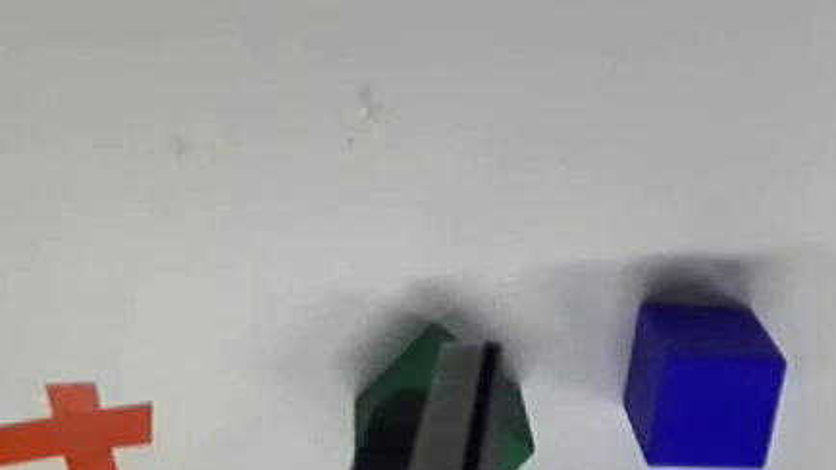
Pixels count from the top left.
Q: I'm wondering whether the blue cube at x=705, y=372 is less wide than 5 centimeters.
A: No.
